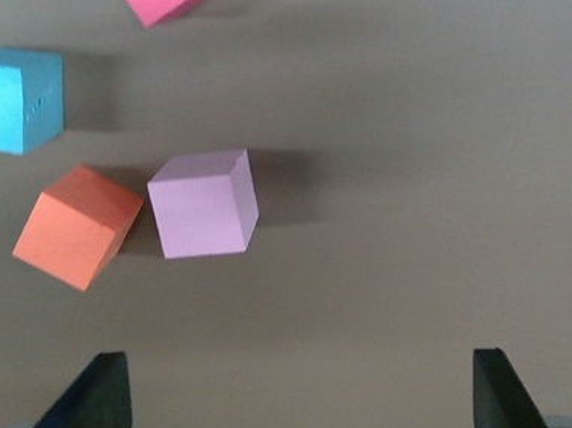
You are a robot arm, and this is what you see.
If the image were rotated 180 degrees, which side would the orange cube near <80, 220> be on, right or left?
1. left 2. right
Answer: 2. right
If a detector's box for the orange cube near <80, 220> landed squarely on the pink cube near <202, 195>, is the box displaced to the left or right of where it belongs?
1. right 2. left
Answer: 1. right
